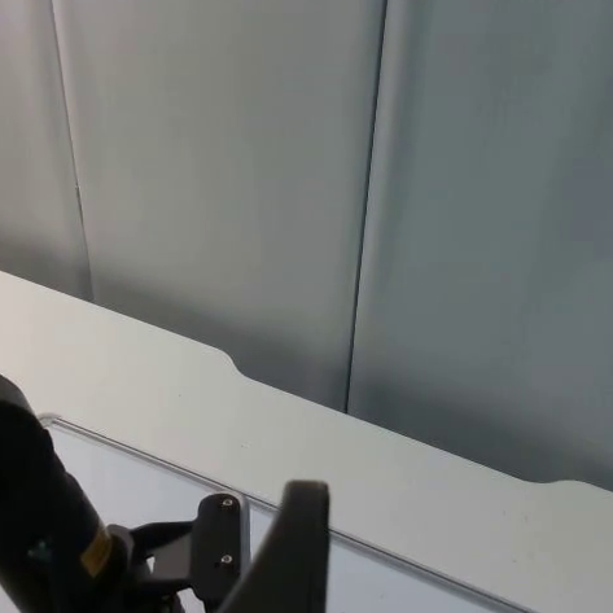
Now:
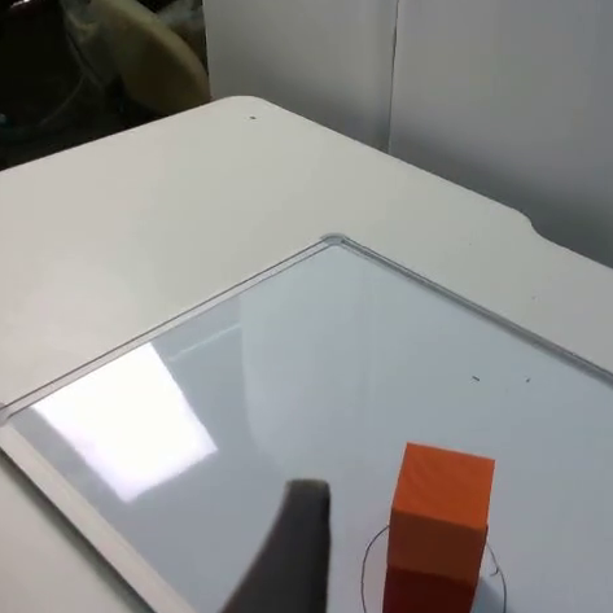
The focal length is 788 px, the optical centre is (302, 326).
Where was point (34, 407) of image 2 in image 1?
out of view
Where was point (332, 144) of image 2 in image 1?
[33, 299]
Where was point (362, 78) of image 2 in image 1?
[53, 228]
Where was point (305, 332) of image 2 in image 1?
hidden
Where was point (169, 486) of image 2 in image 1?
out of view
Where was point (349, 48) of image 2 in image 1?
[35, 202]
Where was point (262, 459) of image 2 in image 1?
out of view
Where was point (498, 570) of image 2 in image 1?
out of view
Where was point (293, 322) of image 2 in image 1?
hidden
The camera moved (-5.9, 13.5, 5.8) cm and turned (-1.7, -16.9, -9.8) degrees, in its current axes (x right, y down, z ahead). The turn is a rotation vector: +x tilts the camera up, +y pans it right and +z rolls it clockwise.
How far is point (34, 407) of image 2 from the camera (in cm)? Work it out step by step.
Match in image 1: out of view, so can't triangulate
Depth by eye ~ 60.9 cm
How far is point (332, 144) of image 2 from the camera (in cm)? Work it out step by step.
Match in image 1: (33, 299)
Lens distortion: small
With the camera's turn undone = (33, 299) rotated by (1.7, 16.9, 9.8) degrees = (284, 254)
Parallax in y = 254 - 144 = 110 px
Pixels from centre = 254 - 326 = -72 px
Depth = (focal length * move down - pixels from centre * move ahead) / parallax = (788 * 13.5 - (-72) * 5.8) / 110 = (10638 - (-417.6)) / 110 = 11055.6 / 110 = 100.5 cm
